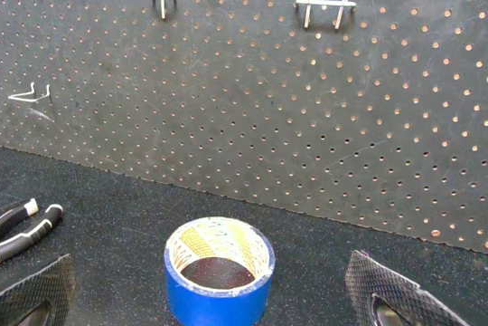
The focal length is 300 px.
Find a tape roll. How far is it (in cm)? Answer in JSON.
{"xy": [211, 238], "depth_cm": 29.1}
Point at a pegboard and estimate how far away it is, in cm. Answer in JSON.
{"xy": [323, 121], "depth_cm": 32.4}
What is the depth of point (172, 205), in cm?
38.3
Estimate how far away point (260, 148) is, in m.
0.358
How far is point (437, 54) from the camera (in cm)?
26.9
